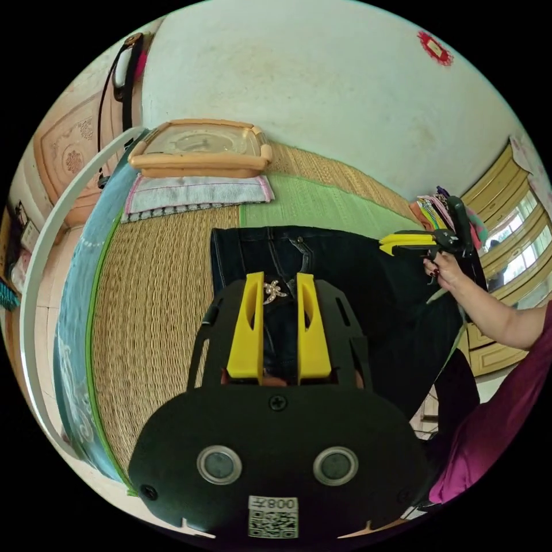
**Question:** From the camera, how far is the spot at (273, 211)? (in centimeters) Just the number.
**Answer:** 53.0

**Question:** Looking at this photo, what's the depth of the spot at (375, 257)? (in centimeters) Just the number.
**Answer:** 59.8

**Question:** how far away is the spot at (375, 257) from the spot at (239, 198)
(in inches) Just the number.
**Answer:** 22.3

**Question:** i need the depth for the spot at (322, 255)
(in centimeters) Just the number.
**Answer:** 48.8

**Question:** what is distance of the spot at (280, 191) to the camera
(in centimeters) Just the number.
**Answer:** 59.4

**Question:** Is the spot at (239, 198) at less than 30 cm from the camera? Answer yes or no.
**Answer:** no

